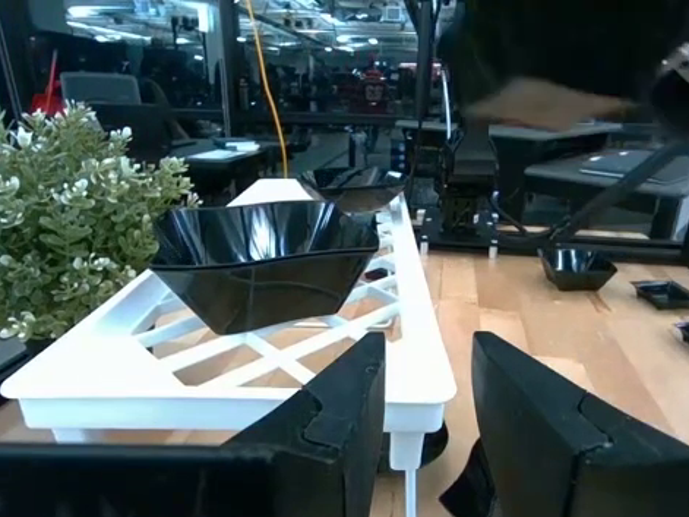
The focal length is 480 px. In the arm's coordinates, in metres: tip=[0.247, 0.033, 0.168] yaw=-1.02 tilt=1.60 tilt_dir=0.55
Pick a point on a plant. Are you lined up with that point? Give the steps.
Plant: at (41, 220)
Going straight down, the gripper lands: below the image
Offset right in the image ≈ -0.202 m
Offset up in the image ≈ 0.158 m
Image right, in the arm's axes = (cos(yaw), sin(yaw)) = (cos(-1.02), sin(-1.02)) = (0.523, -0.852)
Image up, in the arm's axes = (-sin(yaw), cos(yaw)) = (0.852, 0.523)
Move = offset right × image right + offset up × image up = -0.202 × (0.523, -0.852) + 0.158 × (0.852, 0.523) = (0.029, 0.255) m
Target = tip + move = (0.247, 0.033) + (0.029, 0.255) = (0.276, 0.288) m
Distance to move = √(0.029² + 0.255²) = 0.257 m
Lined up (within 0.02 m)? 0.257 ≥ 0.02, so no
